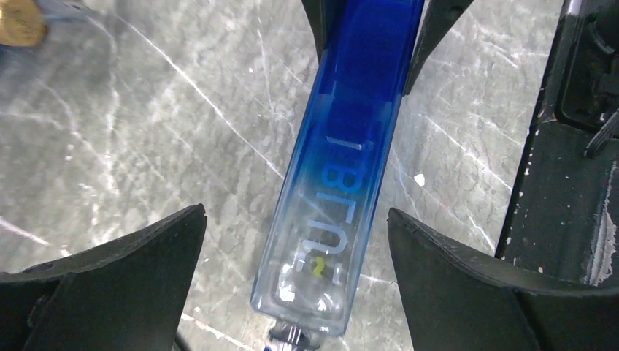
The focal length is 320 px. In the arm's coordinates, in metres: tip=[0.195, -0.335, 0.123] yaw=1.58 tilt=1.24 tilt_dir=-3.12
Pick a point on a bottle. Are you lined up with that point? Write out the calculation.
Bottle: pixel (304, 290)
Spot straight below the gripper: (299, 227)
Offset right in the image ≈ 0.003 m
Offset up in the image ≈ -0.034 m
Image right, in the arm's axes = (cos(yaw), sin(yaw)) = (cos(1.58), sin(1.58)) = (-0.009, 1.000)
Image up, in the arm's axes = (-sin(yaw), cos(yaw)) = (-1.000, -0.009)
Move = offset right · image right + offset up · image up = 0.003 · (-0.009, 1.000) + (-0.034) · (-1.000, -0.009) = (0.034, 0.003) m
Goal = tip + move = (0.195, -0.335) + (0.034, 0.003) = (0.229, -0.332) m
Distance to move = √(0.034² + 0.003²) = 0.034 m
Lined up (within 0.02 m)? 0.034 ≥ 0.02, so no
